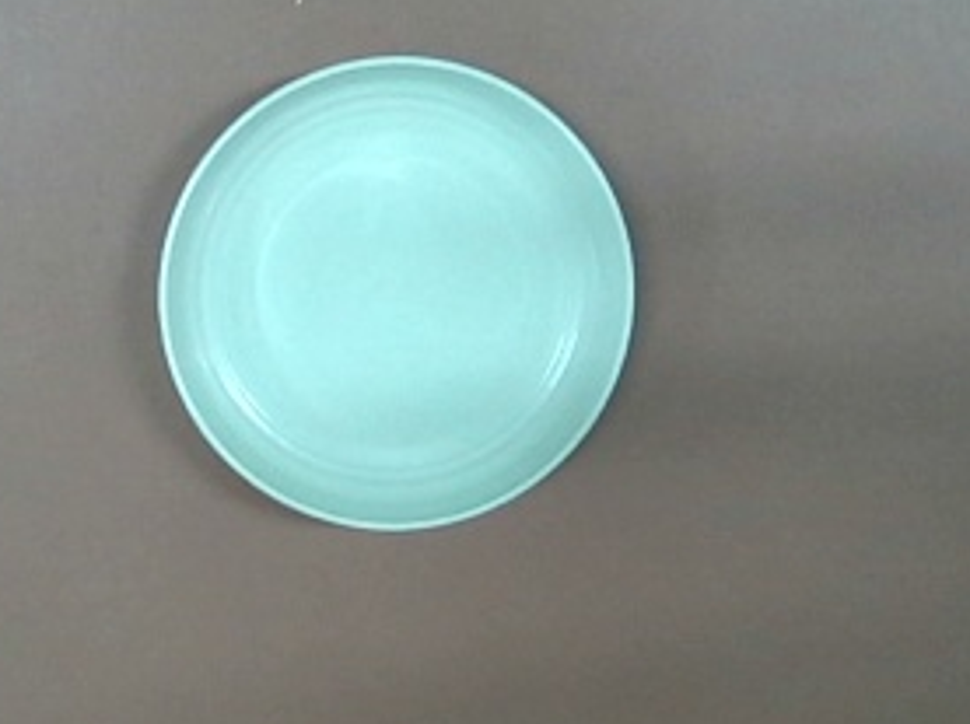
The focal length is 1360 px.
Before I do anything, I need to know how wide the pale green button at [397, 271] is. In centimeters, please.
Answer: About 17.8 cm
